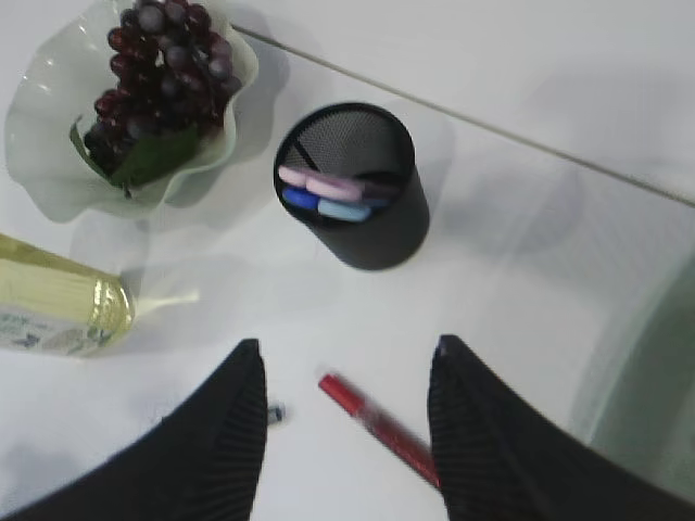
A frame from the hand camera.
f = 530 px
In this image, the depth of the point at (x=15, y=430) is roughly 0.420 meters.
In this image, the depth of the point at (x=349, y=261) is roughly 0.371 meters.
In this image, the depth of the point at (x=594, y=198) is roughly 0.359 meters.
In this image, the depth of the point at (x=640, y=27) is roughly 0.390 meters.
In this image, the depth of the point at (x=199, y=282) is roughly 0.419 meters.
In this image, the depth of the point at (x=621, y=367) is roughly 0.325 meters.
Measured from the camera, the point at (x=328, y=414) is 0.363 meters away.
